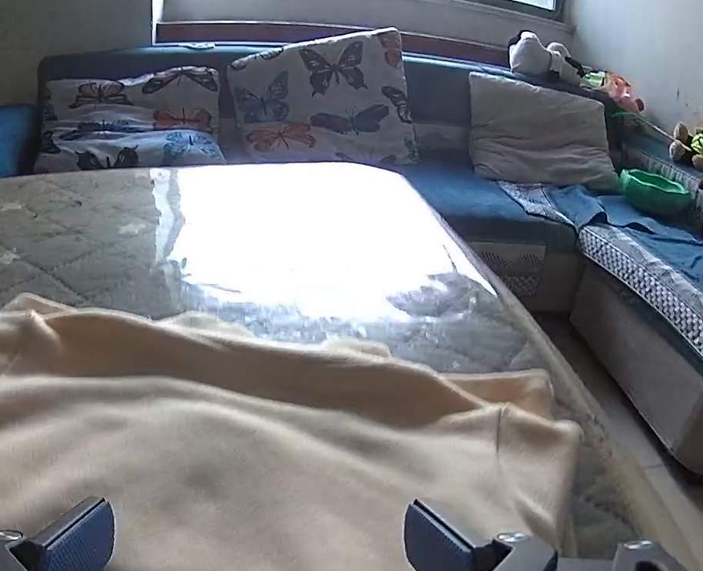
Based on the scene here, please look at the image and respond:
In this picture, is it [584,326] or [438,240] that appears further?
[584,326]

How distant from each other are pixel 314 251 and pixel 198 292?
99 mm

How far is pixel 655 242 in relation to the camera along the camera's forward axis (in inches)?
60.09

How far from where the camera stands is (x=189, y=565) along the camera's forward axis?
144 mm

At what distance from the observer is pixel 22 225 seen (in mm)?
419

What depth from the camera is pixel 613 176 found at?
6.397 feet

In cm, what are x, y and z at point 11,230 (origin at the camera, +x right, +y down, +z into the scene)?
(-27.3, -5.3, 40.9)

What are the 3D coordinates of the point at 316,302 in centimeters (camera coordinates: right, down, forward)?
(-2.0, 1.0, 33.9)

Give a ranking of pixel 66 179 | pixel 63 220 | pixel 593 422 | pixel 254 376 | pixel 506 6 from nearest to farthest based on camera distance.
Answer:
pixel 254 376
pixel 593 422
pixel 63 220
pixel 66 179
pixel 506 6

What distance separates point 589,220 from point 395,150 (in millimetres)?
693

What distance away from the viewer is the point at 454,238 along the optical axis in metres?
0.461

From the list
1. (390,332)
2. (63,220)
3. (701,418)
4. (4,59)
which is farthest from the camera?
(4,59)

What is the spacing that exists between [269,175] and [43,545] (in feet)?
1.652

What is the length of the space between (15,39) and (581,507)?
228.9 centimetres

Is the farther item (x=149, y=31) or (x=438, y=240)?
(x=149, y=31)

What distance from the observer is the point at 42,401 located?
0.644ft

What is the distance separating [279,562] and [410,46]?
244.8cm

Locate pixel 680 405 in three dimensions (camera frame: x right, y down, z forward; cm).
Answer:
(80.3, 25.2, 119.8)

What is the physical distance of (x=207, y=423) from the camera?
0.198m

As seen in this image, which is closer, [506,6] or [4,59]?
[4,59]

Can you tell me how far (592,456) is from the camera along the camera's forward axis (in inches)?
9.51

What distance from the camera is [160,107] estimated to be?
177.4cm

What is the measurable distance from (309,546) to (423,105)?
2.057m
